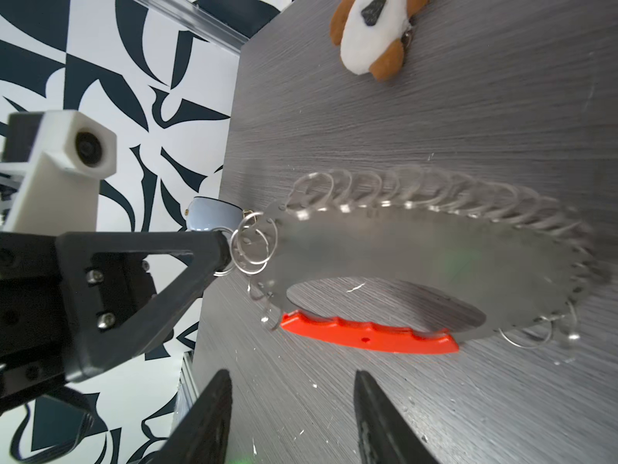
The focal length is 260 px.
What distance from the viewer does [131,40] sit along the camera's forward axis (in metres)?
0.487

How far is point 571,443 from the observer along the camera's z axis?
13.8cm

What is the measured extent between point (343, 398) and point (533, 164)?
22.9cm

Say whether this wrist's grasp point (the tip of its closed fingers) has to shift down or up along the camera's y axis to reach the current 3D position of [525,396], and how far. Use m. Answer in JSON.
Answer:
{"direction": "down", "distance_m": 0.035}

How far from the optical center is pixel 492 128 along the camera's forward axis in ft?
0.585

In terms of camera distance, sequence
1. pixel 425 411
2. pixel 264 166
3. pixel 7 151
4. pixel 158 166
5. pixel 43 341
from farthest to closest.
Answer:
pixel 158 166, pixel 264 166, pixel 425 411, pixel 7 151, pixel 43 341

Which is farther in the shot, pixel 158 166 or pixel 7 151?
pixel 158 166

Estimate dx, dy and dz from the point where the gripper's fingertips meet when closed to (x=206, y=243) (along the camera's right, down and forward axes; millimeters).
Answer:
(-46, -46, 38)

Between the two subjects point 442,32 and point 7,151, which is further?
point 442,32

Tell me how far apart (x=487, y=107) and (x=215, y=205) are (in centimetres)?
32.9

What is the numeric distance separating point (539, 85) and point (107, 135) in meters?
0.269

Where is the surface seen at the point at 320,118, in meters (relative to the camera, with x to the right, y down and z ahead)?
(0.012, -0.129, 0.319)

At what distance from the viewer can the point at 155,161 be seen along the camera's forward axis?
55.3cm

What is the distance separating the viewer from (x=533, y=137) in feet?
0.533

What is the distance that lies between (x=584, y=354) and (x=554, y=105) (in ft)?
0.410

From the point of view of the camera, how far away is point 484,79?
185 mm

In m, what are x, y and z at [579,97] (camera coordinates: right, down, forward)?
(0.144, -0.067, 0.150)

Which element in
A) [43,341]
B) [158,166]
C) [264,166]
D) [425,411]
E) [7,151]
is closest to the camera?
[43,341]

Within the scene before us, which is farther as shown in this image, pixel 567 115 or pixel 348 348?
pixel 348 348

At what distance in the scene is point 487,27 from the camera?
18.8cm

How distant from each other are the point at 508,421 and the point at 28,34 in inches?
29.71

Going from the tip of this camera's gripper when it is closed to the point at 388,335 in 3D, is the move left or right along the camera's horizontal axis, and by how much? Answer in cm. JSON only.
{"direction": "right", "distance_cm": 5.7}

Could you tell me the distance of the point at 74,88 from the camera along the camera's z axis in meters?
0.451

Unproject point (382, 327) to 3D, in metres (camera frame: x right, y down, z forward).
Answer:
(0.046, 0.057, 0.168)

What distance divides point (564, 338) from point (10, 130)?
318mm

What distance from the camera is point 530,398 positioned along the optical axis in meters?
0.151

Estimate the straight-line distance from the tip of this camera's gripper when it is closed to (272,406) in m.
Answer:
0.298
